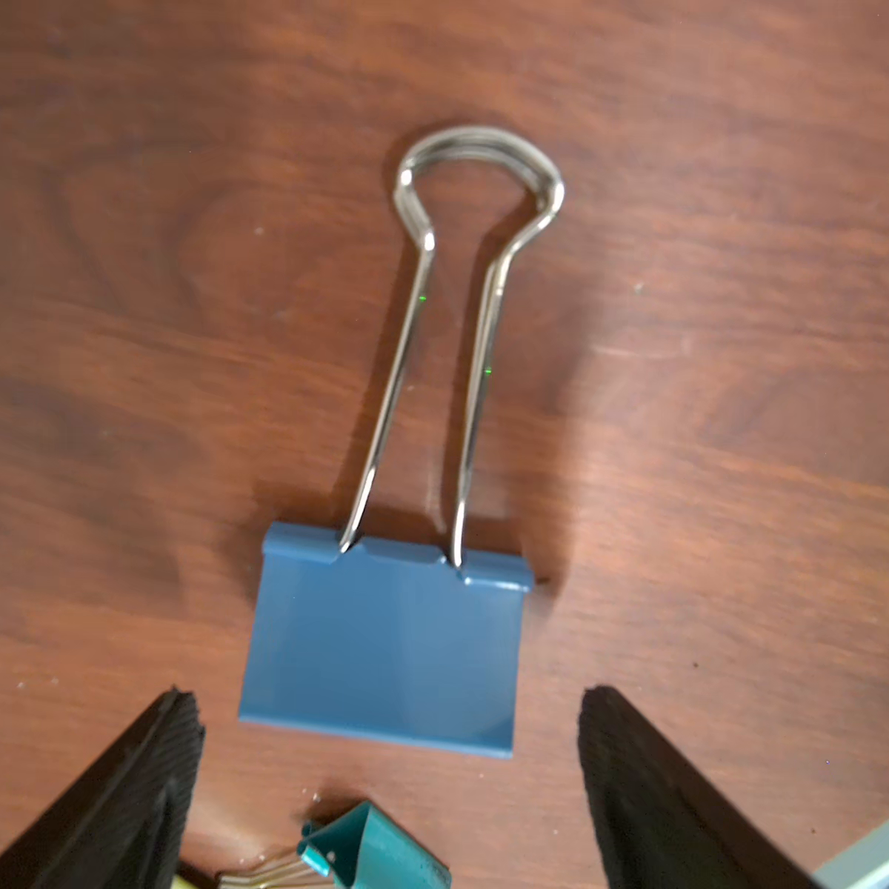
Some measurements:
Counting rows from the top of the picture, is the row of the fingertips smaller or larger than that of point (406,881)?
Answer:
The row number is smaller for the fingertips.
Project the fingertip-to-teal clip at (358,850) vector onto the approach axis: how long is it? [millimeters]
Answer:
About 17 mm along the axis.
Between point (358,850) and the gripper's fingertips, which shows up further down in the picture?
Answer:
In the picture, point (358,850) appears further down.
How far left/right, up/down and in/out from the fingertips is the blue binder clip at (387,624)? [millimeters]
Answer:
I'd say 2 mm to the left, 19 mm up and 5 mm forward.
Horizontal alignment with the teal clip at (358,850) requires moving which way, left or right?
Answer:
From what I can see, left.
